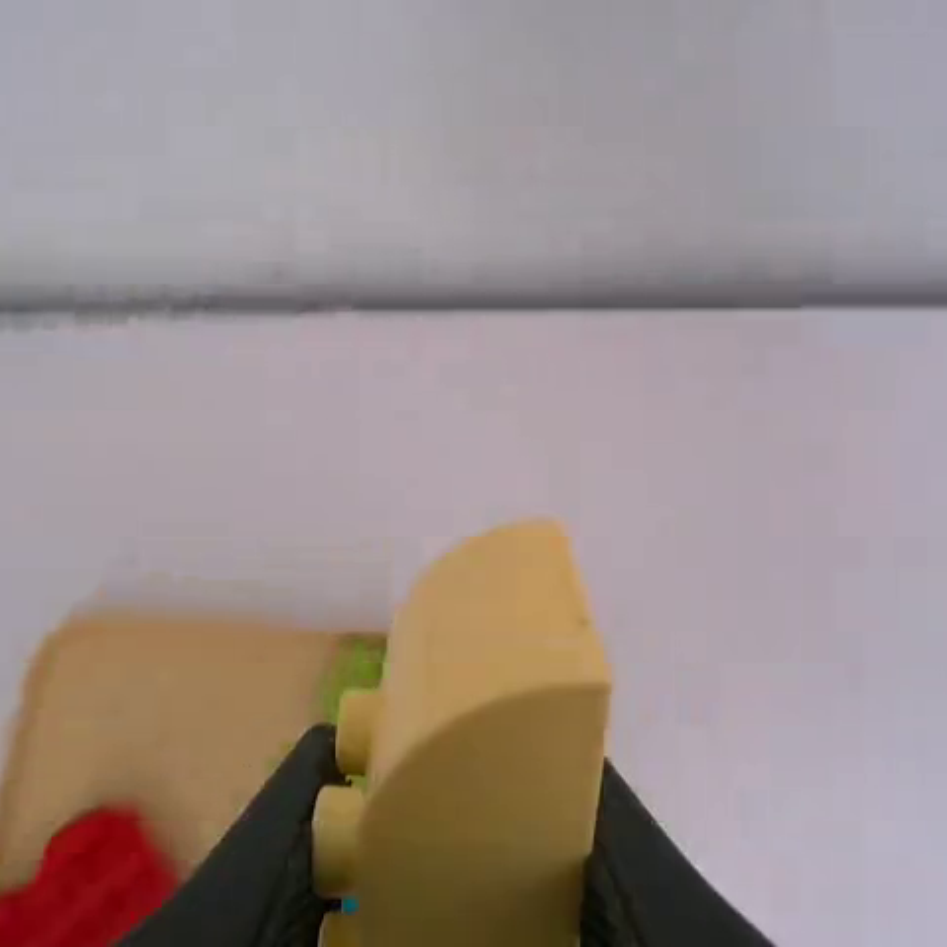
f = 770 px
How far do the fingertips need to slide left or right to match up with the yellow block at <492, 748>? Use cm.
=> 0.4 cm to the right.
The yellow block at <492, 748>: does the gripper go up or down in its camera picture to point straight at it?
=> Up.
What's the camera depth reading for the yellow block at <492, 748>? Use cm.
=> 6.0 cm.
